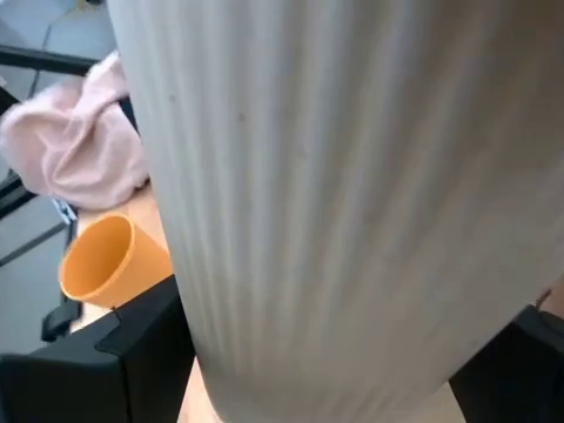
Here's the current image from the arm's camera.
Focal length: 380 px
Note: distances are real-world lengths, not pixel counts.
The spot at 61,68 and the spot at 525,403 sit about 587 mm from each other.
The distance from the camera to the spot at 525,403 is 66 mm.
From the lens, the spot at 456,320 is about 63 mm away.
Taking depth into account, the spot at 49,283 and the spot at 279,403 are 2139 mm apart.
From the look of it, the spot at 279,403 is 79 mm from the camera.
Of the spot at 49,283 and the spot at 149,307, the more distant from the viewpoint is the spot at 49,283.
